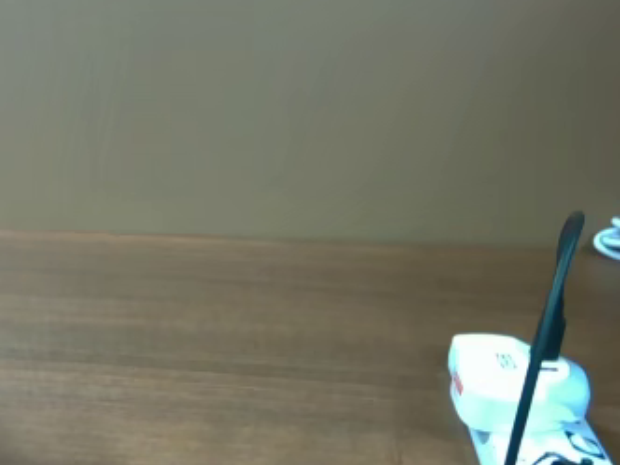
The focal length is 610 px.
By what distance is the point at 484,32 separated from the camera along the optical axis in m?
0.571

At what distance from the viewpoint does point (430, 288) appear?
1.836 feet

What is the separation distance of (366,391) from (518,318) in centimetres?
17.3

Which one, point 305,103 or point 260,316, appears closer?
point 260,316

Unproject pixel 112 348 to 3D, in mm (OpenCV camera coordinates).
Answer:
(-148, 87, 439)

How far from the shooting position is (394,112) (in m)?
0.597

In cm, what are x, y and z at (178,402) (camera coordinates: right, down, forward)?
(-8.7, 11.2, 38.7)

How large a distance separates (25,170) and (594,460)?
0.558 meters

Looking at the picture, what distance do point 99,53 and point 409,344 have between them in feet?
1.268

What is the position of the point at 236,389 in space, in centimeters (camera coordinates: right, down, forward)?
(-5.1, 10.7, 40.4)

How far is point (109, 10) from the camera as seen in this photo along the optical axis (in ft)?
1.803

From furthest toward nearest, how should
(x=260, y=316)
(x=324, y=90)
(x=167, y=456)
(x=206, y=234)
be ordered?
(x=206, y=234) → (x=324, y=90) → (x=260, y=316) → (x=167, y=456)

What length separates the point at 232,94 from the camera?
0.585 m

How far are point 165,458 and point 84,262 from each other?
0.284 m

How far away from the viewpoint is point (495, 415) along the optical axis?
1.107 ft

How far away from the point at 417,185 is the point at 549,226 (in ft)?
0.480

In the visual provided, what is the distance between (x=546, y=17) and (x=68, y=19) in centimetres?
43.2

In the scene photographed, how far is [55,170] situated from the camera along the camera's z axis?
60.8 cm

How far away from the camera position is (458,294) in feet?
1.808

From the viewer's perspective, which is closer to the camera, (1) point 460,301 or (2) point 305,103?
(1) point 460,301

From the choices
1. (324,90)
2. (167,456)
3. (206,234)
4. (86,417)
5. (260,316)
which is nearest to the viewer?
(167,456)

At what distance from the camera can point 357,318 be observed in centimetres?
50.2

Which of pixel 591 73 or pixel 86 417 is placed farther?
pixel 591 73
